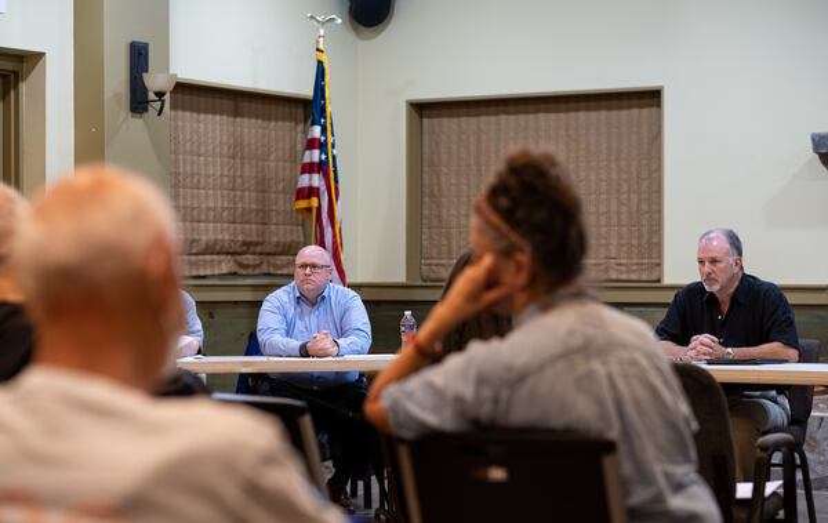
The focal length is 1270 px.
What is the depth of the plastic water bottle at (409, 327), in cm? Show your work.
Endpoints: (409, 310), (402, 345)
True span: about 18.7 cm
Span in pixels = sqrt((409 - 402)^2 + (345 - 310)^2) = 36 px
Depth = focal length * true span / span in pixels = 1270 * 18.7 / 36 = 659.7 cm
